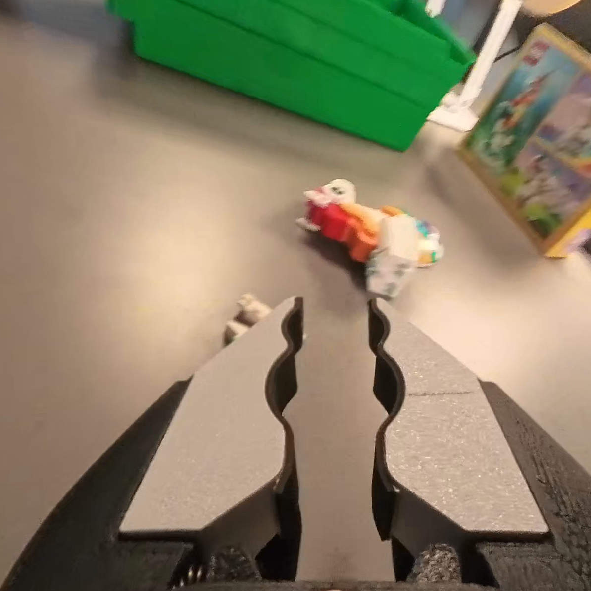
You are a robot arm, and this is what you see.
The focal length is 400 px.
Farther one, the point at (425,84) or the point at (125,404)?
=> The point at (425,84).
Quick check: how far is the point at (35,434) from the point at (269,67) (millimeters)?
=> 338 mm
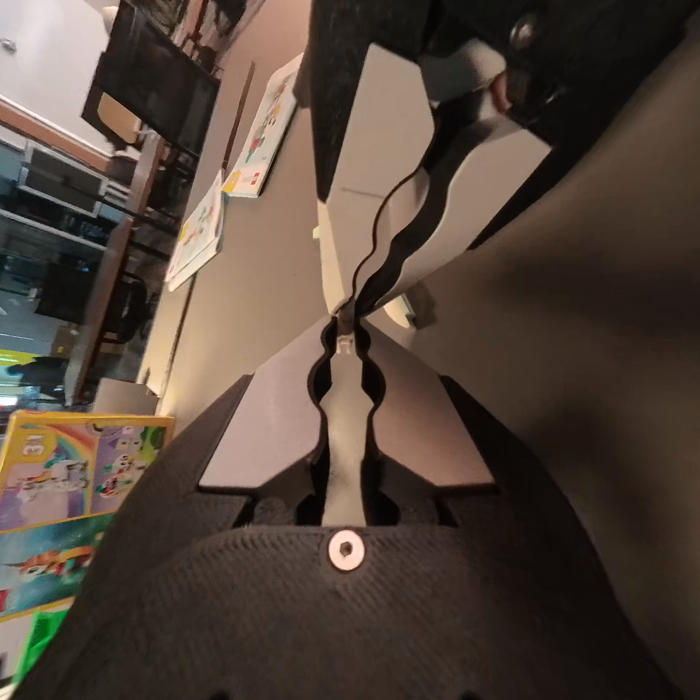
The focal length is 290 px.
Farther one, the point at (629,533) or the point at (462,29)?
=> The point at (629,533).
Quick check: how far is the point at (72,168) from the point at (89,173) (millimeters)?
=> 68 mm
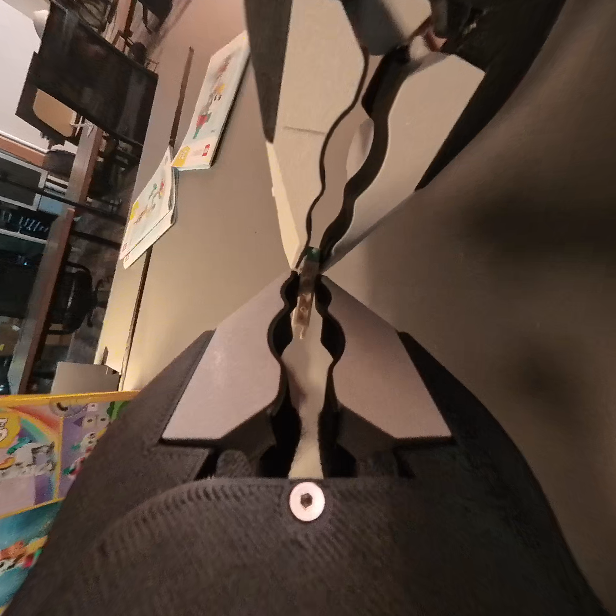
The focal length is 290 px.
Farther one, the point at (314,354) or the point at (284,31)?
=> The point at (314,354).
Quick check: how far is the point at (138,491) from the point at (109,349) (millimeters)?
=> 539 mm
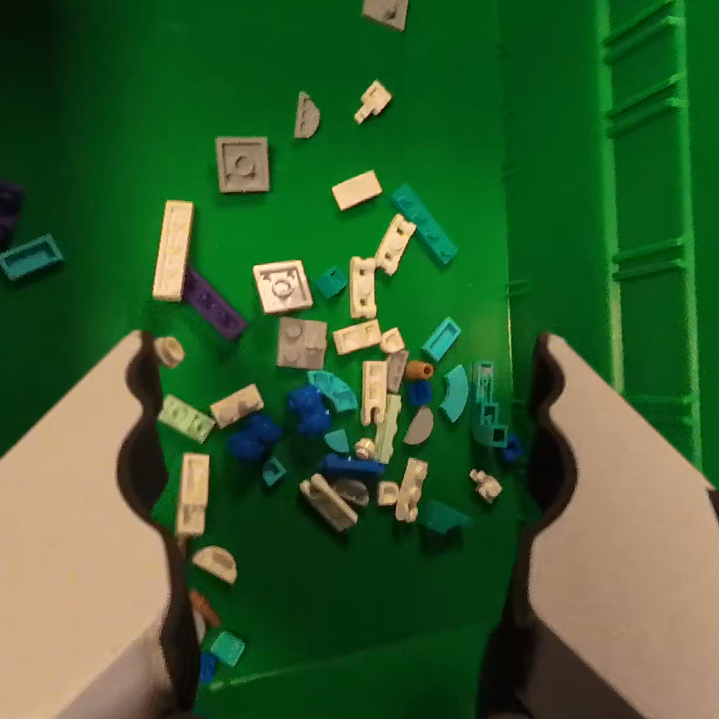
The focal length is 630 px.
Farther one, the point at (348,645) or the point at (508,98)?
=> The point at (508,98).
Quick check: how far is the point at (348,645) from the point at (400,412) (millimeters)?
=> 85 mm
